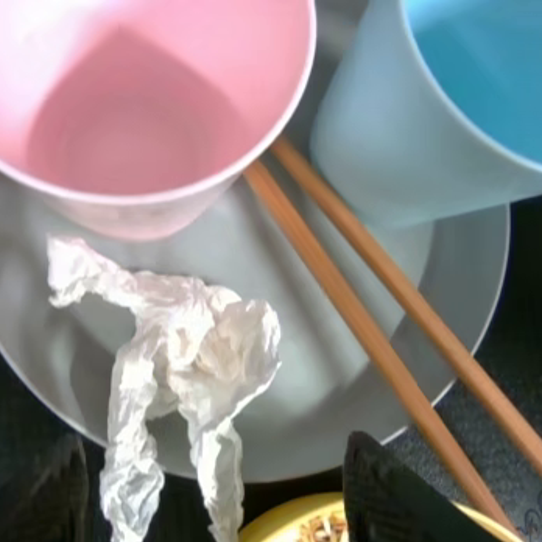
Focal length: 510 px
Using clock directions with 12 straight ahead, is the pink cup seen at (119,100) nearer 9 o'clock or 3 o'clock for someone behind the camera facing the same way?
9 o'clock
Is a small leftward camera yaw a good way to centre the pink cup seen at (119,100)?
yes
